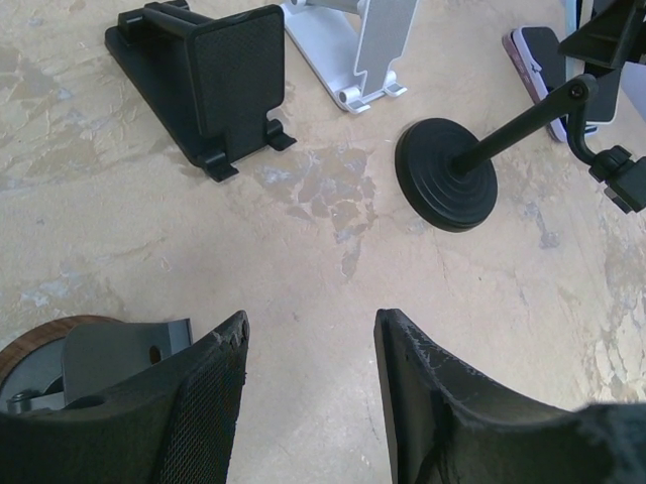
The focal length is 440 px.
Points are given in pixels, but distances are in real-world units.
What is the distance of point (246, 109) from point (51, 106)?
0.122 metres

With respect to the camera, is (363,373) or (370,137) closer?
(363,373)

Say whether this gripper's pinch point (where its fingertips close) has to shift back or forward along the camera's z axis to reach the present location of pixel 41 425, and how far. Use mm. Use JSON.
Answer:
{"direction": "back", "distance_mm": 98}

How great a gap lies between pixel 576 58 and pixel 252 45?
1.230 ft

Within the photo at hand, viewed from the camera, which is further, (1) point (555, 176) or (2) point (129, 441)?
(1) point (555, 176)

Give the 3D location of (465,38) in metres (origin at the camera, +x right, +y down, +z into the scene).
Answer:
(0.165, -0.234, 0.492)

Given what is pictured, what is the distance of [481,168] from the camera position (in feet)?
1.340

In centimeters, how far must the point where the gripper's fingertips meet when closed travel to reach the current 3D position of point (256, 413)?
16.1

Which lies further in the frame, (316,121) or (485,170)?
(485,170)

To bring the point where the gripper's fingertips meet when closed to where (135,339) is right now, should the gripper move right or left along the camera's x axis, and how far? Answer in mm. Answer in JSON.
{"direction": "left", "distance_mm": 96}

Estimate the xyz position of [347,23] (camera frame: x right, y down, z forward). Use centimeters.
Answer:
(2.3, -20.4, 40.5)

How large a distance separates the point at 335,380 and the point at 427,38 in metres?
0.368

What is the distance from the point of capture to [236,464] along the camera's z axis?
265mm

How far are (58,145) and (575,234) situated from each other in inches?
19.51

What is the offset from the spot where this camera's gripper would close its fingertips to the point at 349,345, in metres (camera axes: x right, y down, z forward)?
(0.021, 0.050, 0.171)

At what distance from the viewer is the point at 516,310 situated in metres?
0.402

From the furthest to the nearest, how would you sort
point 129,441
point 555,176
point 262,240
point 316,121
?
point 555,176 → point 316,121 → point 262,240 → point 129,441

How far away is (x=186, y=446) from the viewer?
90mm

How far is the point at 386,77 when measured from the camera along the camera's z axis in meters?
0.382

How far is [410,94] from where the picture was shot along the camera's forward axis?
0.425 meters

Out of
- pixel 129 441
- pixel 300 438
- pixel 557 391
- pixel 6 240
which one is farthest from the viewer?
pixel 557 391

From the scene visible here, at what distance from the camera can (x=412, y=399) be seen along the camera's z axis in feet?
0.346

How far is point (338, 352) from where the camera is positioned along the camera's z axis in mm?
314

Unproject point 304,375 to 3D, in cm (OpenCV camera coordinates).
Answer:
(-1.3, 9.2, 29.9)

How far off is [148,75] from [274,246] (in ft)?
0.485

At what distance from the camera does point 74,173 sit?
27.5 centimetres

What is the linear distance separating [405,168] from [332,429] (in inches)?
8.65
